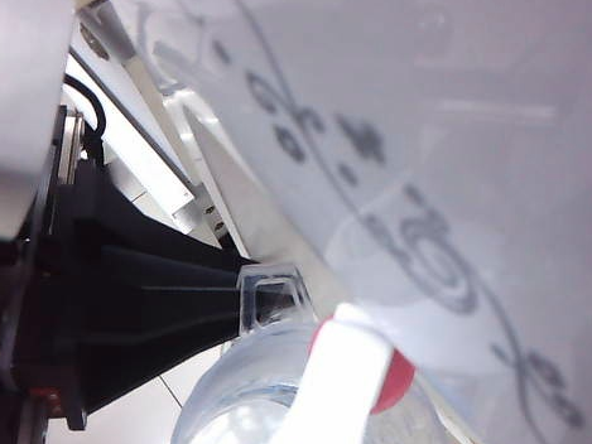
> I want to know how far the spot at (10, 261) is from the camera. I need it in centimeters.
around 16.0 cm
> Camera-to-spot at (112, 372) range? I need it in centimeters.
around 18.6 cm
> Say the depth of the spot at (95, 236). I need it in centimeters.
around 18.4 cm
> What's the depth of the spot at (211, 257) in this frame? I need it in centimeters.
around 20.3 cm
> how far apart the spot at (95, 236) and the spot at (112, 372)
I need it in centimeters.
around 4.4 cm
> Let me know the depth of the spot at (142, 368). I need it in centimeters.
around 19.3 cm
